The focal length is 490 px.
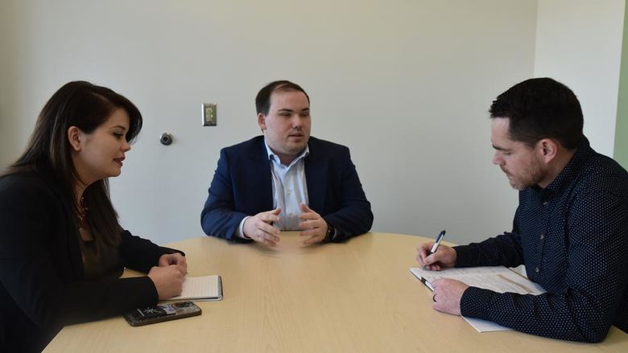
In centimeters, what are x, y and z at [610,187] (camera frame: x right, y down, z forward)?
(74, 3, 123)

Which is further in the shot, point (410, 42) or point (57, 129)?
point (410, 42)

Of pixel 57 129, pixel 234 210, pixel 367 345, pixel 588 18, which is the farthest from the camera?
pixel 588 18

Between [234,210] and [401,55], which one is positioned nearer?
[234,210]

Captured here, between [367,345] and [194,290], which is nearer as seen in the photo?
[367,345]

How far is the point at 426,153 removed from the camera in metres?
3.32

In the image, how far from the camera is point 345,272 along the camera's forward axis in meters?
1.64

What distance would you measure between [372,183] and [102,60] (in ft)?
5.96

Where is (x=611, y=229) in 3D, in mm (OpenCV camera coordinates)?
(709, 127, 1176)

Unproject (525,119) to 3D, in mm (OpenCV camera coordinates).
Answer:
(562, -152, 1313)

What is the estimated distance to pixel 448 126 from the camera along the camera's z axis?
333cm

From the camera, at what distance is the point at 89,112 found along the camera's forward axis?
146cm

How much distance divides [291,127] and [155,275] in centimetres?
109

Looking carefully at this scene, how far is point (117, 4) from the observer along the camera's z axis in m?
2.86

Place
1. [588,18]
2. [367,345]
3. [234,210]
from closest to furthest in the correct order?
[367,345] → [234,210] → [588,18]

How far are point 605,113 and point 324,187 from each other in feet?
5.58

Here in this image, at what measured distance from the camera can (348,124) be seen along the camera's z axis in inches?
125

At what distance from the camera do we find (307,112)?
2387mm

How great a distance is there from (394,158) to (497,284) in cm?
183

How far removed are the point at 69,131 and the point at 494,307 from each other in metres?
1.24

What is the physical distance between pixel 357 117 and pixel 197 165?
3.46 feet

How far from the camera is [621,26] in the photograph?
2.63 metres

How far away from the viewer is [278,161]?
7.82 feet
